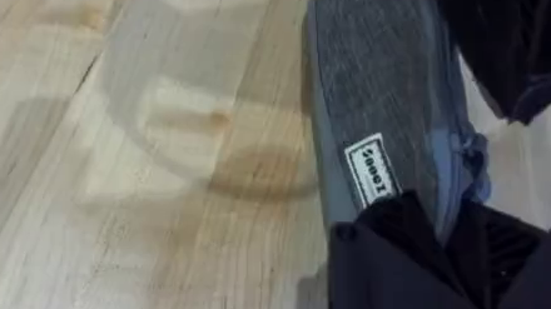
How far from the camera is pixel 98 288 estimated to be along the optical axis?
22.4 cm

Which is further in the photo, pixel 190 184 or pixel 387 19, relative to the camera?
pixel 190 184

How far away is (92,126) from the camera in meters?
0.27

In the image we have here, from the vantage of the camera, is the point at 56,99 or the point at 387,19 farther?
the point at 56,99

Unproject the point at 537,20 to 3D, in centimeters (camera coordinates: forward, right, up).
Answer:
(11.6, 6.9, 3.6)

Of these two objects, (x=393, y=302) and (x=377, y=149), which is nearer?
(x=393, y=302)

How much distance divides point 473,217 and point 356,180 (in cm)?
6.2

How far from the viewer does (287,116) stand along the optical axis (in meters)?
0.28

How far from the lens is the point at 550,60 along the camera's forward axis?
0.12m

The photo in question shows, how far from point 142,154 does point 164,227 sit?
47 mm

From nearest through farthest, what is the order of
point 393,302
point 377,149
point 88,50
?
point 393,302 → point 377,149 → point 88,50

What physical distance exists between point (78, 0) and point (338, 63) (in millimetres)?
189

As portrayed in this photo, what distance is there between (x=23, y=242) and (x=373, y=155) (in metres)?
0.18

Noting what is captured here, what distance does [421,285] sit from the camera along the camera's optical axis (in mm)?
132

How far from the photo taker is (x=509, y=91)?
141mm

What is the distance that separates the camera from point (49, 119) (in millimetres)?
272

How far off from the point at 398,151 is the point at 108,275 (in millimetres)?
152

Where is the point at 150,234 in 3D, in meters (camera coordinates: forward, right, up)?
(0.239, -0.063, -0.041)

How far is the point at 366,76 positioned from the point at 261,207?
8.9 cm

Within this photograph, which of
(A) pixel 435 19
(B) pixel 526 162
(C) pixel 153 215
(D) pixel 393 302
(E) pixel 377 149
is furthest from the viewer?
(B) pixel 526 162

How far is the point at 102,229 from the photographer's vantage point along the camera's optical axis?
24.0cm

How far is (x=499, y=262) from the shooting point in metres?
0.15

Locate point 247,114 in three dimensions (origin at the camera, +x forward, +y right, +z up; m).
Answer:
(0.282, -0.017, 0.024)
